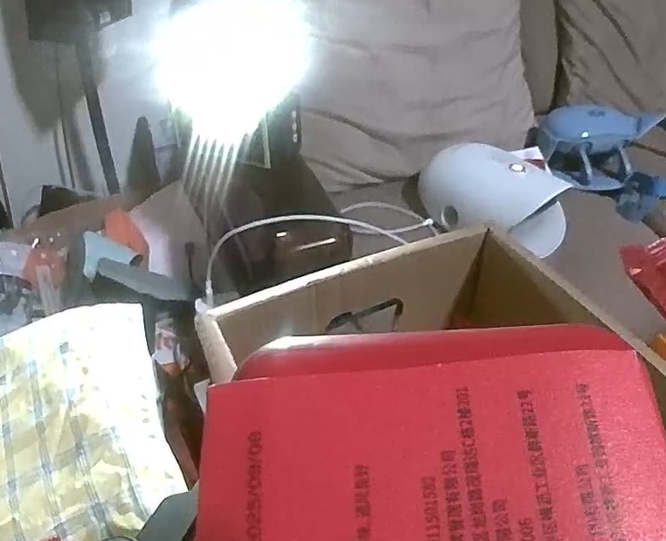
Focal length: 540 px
[request] depth of point 7,122
[reply] 36.6 inches
[request] Please estimate how far point 316,117 lies from point 530,502.
[reply] 30.8 inches
[request] how far point 640,104 from point 7,122
[reply] 54.7 inches
[request] Which is further off, point 63,231 or point 530,502?
[reply] point 63,231
